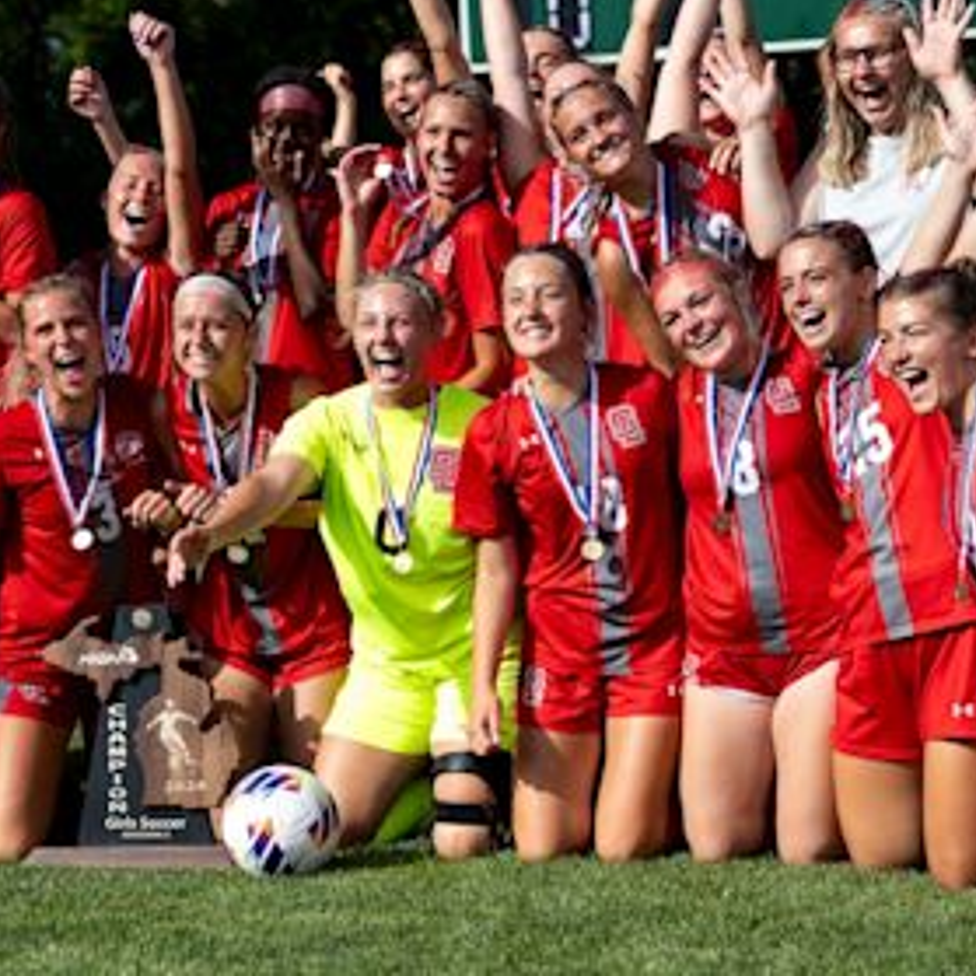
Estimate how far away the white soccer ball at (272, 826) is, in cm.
701.2
